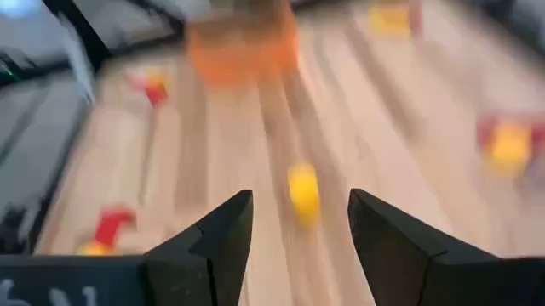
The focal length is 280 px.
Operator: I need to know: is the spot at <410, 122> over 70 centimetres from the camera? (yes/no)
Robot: no
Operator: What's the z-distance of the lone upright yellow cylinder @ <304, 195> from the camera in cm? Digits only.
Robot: 27.7
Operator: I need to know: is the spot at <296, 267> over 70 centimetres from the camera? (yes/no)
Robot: no
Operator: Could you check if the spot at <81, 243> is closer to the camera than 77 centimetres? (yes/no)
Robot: yes
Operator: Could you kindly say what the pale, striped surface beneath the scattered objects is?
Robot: A wooden tabletop
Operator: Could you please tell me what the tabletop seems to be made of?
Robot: Light-coloured wood
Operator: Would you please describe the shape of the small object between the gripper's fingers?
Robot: Roughly cylindrical
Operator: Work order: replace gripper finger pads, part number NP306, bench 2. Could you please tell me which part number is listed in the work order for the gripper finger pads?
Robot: The part number listed is NP306.
